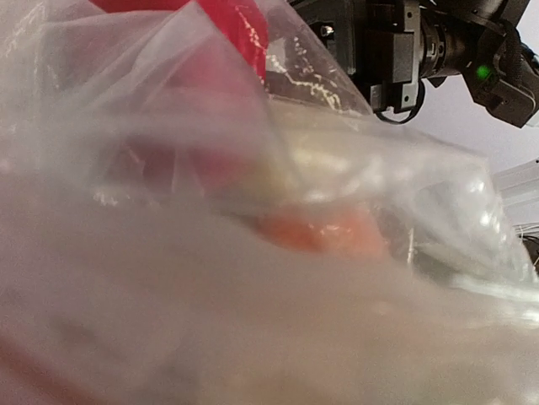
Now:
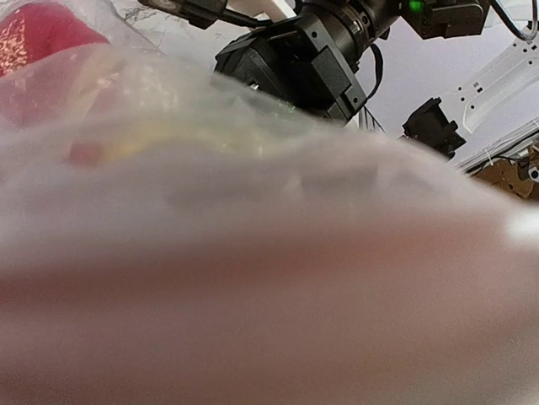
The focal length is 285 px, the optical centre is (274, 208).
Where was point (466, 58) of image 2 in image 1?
[487, 152]
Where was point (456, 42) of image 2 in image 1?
[486, 135]
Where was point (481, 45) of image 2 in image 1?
[505, 147]
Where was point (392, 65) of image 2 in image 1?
[422, 130]
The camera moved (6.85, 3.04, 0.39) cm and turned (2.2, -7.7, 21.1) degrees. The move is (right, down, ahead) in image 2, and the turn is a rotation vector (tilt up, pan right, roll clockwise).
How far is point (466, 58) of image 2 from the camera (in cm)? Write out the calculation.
In image 1: (487, 152)
Lens distortion: too large to triangulate
Estimated depth ≈ 46.1 cm
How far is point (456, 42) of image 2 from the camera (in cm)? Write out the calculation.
In image 1: (486, 135)
Lens distortion: too large to triangulate
Estimated depth ≈ 44.7 cm
